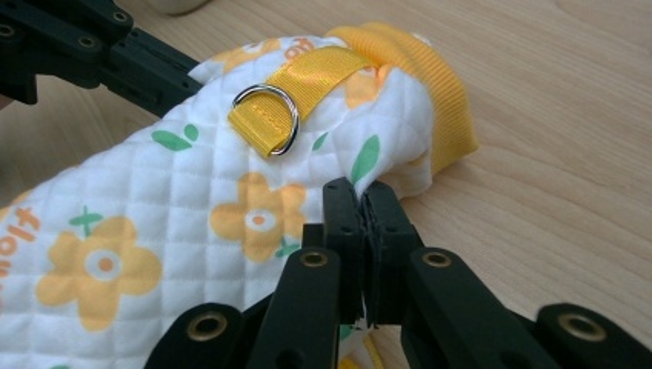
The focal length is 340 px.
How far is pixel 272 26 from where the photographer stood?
0.785 ft

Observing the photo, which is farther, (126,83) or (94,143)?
(94,143)

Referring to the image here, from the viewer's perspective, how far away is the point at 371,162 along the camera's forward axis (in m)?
0.091

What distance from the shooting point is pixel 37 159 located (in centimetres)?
22.4

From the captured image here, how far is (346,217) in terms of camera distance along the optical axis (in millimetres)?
78

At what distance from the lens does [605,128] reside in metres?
0.150

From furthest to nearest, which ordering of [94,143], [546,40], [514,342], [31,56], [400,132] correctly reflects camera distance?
[94,143] > [546,40] > [31,56] > [400,132] > [514,342]

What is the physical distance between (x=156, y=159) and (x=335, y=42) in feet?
0.234

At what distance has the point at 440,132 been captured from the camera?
11.7 centimetres

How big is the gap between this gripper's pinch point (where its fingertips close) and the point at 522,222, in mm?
78

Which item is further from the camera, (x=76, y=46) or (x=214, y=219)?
(x=76, y=46)

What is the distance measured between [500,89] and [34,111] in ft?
1.054

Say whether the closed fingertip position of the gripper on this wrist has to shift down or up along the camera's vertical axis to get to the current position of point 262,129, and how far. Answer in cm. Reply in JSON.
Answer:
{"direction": "up", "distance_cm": 2.1}

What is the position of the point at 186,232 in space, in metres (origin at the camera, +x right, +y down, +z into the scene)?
(-0.040, 0.014, 0.097)

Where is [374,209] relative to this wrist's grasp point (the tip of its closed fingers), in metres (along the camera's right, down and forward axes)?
(0.003, 0.000, -0.030)

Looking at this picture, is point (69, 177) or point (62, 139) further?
point (62, 139)

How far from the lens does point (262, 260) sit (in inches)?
3.42

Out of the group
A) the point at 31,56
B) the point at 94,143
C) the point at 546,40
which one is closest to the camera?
the point at 31,56

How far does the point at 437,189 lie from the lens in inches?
6.03

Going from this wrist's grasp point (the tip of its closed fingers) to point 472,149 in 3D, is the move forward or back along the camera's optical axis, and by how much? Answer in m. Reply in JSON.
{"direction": "forward", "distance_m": 0.032}

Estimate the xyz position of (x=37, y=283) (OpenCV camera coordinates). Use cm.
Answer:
(-7.8, 2.7, 9.0)

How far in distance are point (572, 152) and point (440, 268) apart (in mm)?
124

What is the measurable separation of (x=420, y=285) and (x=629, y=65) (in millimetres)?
183

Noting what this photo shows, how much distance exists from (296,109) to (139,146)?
0.135 feet

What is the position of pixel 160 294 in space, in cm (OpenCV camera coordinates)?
(-4.5, 3.0, 9.0)

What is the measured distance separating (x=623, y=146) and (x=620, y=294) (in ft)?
0.216

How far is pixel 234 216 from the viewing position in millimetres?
94
